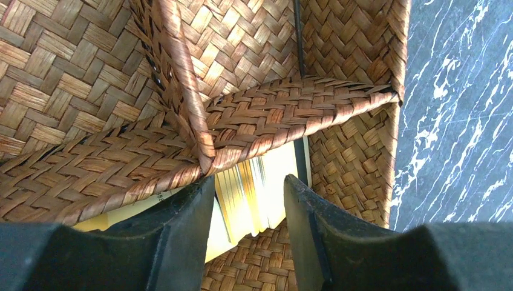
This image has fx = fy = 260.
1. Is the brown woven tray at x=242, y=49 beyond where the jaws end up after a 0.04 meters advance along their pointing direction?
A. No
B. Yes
B. Yes
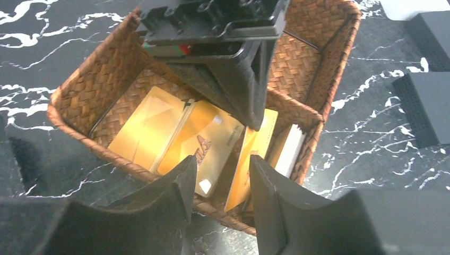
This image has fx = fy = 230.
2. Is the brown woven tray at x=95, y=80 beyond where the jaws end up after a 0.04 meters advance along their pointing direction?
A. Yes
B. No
A. Yes
